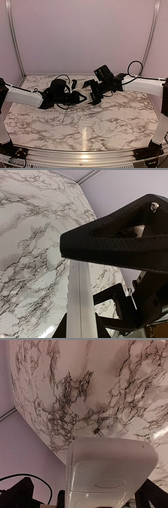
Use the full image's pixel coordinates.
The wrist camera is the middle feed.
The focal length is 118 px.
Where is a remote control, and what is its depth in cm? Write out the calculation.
Position in the image: (79, 303)
Edges: (67, 298), (93, 298)
Size in the image = 93 - 67 = 26 px
Actual size ≈ 1.6 cm
Depth = focal length · actual size / size in the image = 118 · 1.6 / 26 = 7.3 cm
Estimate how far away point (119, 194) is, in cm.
55.4
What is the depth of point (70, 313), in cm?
6.2
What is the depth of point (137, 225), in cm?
7.6
